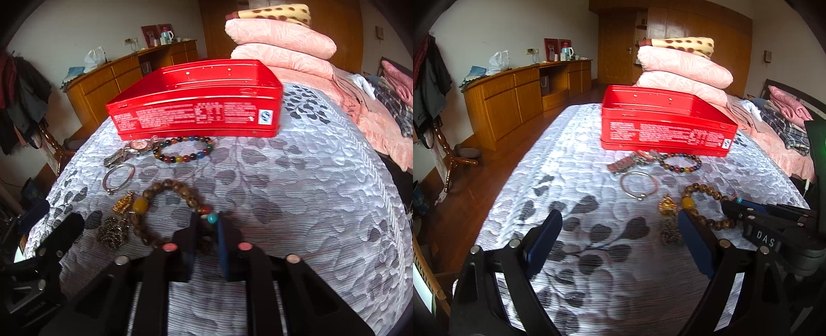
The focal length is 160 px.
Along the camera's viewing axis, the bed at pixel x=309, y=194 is 12.8 cm out.
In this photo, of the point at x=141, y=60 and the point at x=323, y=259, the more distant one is the point at x=141, y=60.
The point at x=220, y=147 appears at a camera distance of 18.6 cm.
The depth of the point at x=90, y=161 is 21.1 cm.
